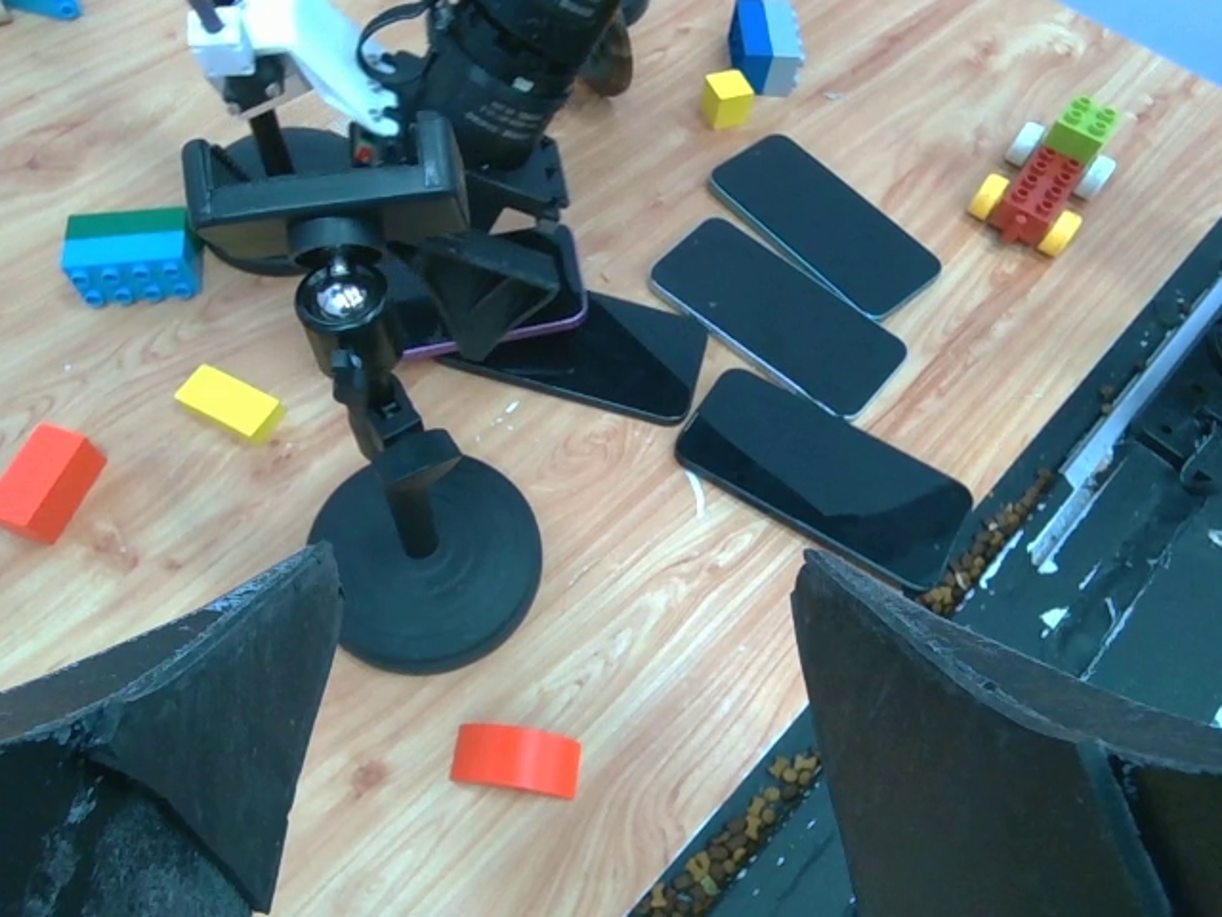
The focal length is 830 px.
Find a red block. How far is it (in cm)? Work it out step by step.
Position in the image: (33, 501)
Edge pixels: (14, 531), (77, 433)
Apparent size = √((77 - 14)² + (531 - 433)²) = 117 px
Real size ≈ 5.3 cm
Distance = focal length · real size / apparent size = 830 · 5.3 / 117 = 37.6 cm
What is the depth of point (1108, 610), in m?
0.406
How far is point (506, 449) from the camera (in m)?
0.433
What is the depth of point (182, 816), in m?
0.087
